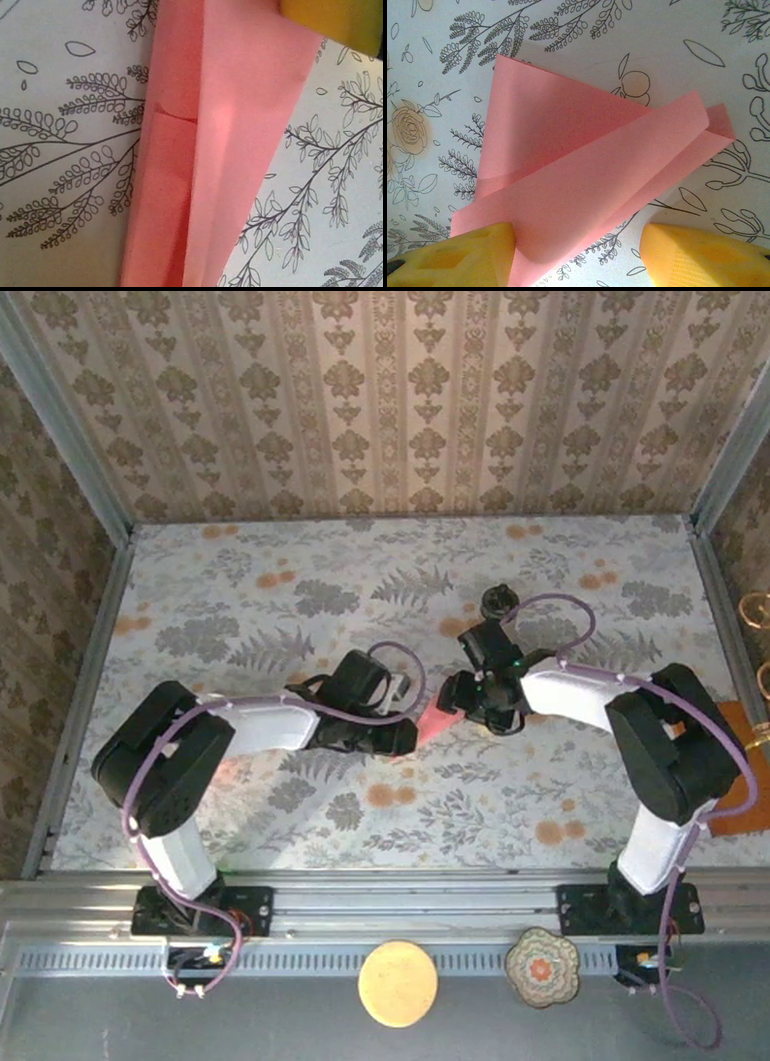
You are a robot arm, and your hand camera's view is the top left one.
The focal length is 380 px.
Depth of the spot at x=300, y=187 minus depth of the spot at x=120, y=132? 3.8 cm
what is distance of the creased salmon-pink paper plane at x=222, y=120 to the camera 10.5 cm
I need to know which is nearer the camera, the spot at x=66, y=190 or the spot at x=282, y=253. The spot at x=66, y=190
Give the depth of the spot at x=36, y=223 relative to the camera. 8.1 cm
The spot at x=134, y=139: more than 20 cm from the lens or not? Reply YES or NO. NO
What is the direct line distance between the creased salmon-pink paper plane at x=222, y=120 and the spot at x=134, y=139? 2.5 cm
